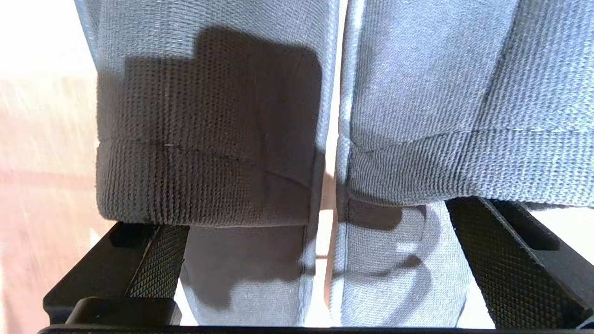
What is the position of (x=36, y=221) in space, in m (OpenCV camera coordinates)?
(-0.143, 0.030, 0.161)

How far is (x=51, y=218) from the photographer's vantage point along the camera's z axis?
161 mm

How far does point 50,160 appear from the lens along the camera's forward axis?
0.147 meters

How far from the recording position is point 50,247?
0.553 ft

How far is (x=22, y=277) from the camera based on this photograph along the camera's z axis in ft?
0.583

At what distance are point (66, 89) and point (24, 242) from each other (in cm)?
9.9

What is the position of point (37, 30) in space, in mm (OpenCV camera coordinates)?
(-108, -57, 123)

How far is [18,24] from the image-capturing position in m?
0.122

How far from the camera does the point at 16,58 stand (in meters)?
0.127

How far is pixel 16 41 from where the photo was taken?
125 mm

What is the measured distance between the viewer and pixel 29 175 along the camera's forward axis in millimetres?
150

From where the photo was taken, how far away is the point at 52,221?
0.162 meters

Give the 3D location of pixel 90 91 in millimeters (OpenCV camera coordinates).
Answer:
(-94, -35, 135)

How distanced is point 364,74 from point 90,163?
5.43 inches

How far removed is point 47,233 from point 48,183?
0.107ft
